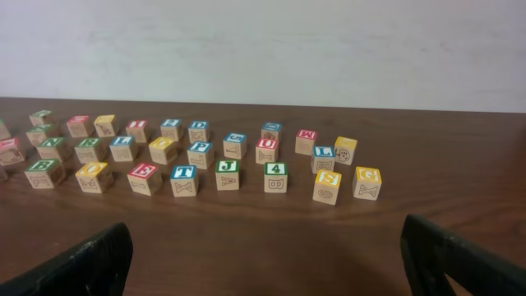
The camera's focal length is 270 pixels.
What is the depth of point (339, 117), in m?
0.568
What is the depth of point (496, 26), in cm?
50.6
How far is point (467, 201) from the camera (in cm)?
34.8
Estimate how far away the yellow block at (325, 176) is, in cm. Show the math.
Real size ~ 2.9 cm
Opposite edges: (317, 175), (340, 180)
Apparent size = sqrt((340 - 317)**2 + (180 - 175)**2) = 24 px
Depth = focal length * real size / apparent size = 270 * 2.9 / 24 = 32.6 cm
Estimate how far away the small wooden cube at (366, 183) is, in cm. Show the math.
Real size ~ 4.0 cm
Opposite edges: (365, 198), (369, 168)
Apparent size = sqrt((369 - 365)**2 + (198 - 168)**2) = 30 px
Depth = focal length * real size / apparent size = 270 * 4.0 / 30 = 36.0 cm
